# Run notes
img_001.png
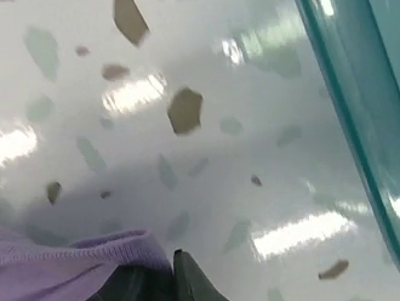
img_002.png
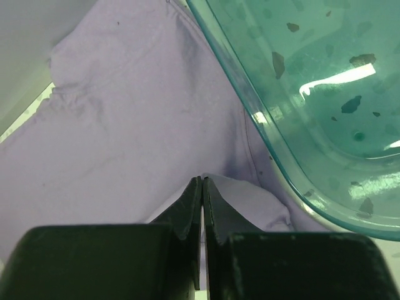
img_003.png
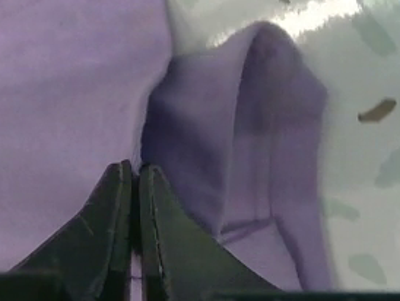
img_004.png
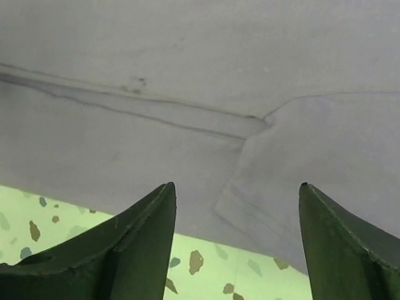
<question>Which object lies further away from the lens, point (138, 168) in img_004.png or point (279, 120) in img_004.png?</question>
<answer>point (138, 168) in img_004.png</answer>
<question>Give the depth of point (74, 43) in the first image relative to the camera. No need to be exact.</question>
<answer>roughly 20 centimeters</answer>
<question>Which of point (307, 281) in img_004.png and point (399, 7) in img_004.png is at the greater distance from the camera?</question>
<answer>point (307, 281) in img_004.png</answer>
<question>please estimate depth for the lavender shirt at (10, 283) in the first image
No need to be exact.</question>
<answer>roughly 16 centimeters</answer>
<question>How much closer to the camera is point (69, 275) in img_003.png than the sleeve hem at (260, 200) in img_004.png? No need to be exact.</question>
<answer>19 centimeters</answer>
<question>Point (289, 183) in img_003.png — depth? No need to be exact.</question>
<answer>roughly 23 centimeters</answer>
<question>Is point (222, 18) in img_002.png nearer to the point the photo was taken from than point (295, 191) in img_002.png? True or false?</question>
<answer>false</answer>
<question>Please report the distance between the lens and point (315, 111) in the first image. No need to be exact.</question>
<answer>roughly 20 centimeters</answer>
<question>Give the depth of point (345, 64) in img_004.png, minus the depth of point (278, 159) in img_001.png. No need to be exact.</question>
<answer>4 centimeters</answer>
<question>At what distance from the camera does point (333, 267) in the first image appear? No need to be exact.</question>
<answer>roughly 21 centimeters</answer>
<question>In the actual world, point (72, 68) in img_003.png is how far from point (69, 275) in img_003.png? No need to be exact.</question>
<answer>roughly 17 centimeters</answer>
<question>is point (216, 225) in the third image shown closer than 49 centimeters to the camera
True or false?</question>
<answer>true</answer>
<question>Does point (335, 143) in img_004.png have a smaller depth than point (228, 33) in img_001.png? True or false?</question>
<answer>false</answer>
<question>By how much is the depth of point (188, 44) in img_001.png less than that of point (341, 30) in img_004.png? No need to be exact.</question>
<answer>4 centimeters</answer>
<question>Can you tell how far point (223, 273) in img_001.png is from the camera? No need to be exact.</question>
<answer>roughly 21 centimeters</answer>
